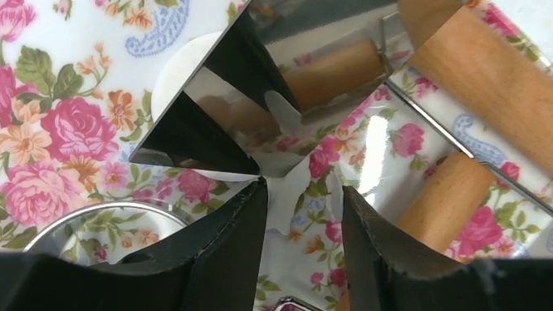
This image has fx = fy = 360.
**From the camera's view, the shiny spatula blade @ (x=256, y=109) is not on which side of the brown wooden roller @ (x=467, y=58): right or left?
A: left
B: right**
B

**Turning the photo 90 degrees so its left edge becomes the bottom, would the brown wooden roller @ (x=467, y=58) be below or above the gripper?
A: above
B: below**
A

